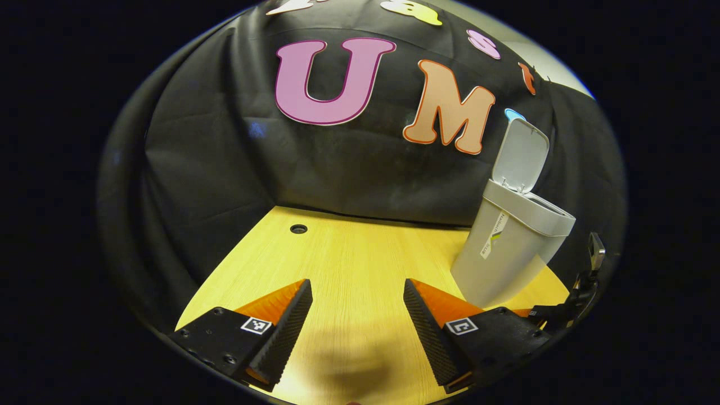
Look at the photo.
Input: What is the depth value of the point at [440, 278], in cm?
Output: That's 39.9 centimetres.
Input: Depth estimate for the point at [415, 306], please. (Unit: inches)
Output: Approximately 4.4 inches.
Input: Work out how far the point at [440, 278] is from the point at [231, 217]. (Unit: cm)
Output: They're about 64.7 centimetres apart.
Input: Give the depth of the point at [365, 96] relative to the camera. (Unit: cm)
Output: It's 37.1 centimetres away.
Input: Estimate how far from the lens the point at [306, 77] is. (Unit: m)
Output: 0.333 metres, roughly.
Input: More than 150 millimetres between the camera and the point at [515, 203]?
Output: yes
